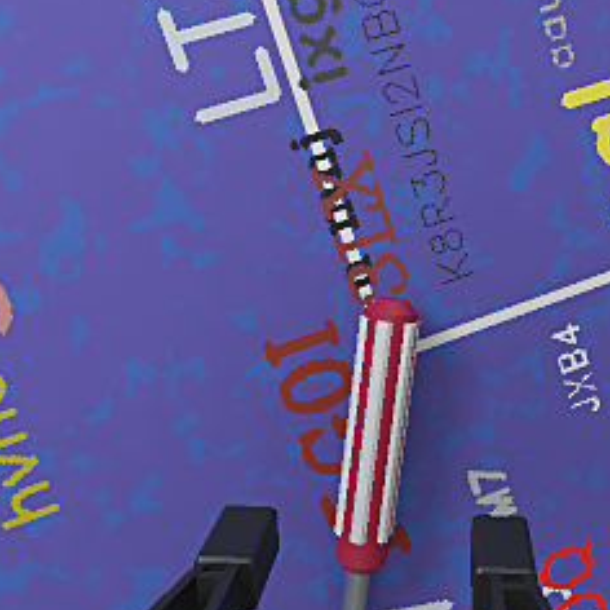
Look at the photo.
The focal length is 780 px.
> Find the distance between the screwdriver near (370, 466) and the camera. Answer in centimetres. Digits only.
19.7
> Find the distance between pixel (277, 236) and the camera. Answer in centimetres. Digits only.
20.1
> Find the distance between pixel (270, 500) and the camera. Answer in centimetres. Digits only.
21.2
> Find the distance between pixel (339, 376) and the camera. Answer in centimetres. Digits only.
20.8
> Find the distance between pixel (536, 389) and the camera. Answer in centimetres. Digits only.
21.2
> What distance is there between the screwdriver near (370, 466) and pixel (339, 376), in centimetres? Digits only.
2.5
